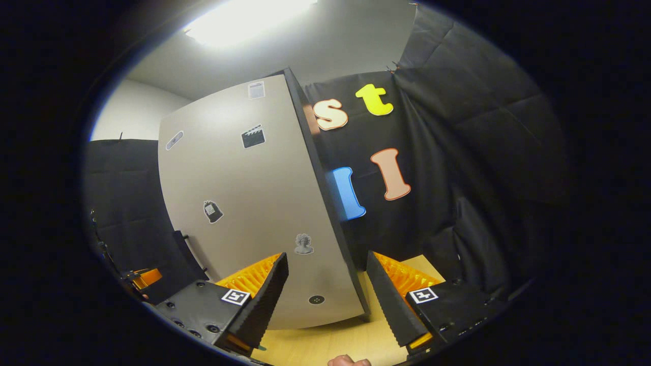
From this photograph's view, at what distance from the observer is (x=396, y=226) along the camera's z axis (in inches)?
31.58

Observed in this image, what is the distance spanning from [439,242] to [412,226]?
21.9 cm

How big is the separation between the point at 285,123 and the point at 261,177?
128mm

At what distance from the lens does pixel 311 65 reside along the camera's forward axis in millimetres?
806

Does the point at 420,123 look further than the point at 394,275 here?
Yes

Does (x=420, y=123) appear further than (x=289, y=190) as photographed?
Yes

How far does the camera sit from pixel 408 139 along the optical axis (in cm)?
80.8

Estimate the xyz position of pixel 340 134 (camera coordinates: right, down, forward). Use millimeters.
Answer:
(76, -307, 797)

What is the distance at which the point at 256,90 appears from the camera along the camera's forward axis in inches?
11.28

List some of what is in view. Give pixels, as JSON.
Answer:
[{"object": "bright ceiling light", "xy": [244, 17]}]

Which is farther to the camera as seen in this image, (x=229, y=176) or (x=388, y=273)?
(x=229, y=176)

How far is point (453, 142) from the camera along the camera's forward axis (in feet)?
1.855

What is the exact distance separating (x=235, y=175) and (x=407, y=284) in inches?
12.81

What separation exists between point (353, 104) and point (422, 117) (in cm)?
40.8

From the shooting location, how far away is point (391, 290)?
7.8cm

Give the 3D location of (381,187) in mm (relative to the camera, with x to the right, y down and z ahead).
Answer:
(283, 2, 798)

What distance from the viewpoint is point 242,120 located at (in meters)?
0.286

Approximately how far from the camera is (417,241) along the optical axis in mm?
825
